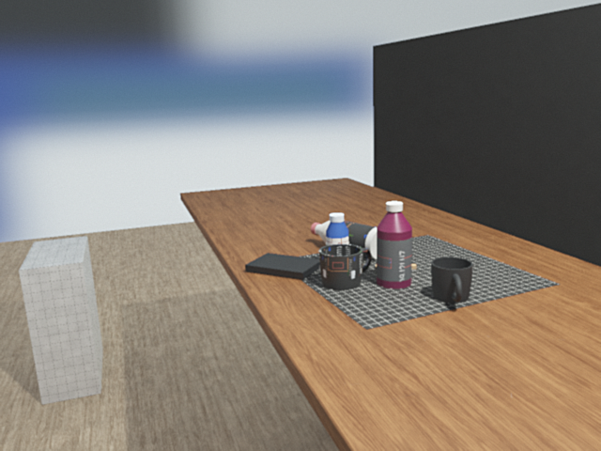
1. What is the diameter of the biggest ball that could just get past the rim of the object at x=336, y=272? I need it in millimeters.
76
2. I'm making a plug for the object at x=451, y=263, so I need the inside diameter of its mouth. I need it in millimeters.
67
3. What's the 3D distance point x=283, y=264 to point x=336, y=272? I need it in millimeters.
163
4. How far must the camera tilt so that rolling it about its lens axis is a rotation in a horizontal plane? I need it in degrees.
76
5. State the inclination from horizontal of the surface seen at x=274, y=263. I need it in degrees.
1
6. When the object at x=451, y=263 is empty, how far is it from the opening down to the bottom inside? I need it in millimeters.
58
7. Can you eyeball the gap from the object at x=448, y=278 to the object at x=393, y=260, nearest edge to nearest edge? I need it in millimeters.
51
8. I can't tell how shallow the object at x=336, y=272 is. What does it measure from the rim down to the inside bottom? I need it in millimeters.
61
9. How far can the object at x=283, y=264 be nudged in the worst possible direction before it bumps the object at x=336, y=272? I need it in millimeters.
38
